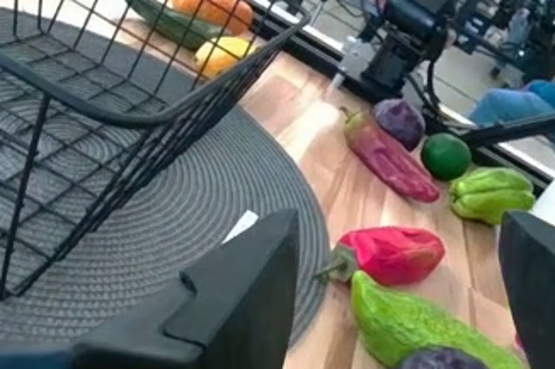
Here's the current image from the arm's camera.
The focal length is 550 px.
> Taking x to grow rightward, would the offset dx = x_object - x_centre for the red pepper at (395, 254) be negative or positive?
positive
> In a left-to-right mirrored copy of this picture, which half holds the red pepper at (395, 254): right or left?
left
